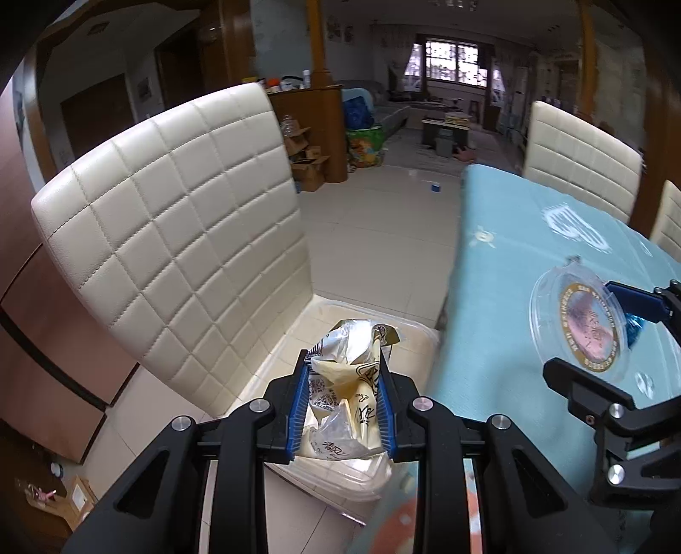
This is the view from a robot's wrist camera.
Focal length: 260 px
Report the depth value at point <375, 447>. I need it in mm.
87 mm.
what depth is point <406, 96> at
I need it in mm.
Maybe 4275 mm.
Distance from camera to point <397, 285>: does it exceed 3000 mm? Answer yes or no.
no
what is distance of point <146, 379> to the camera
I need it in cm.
Roughly 97 cm from the viewpoint.
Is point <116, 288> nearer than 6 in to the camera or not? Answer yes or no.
no
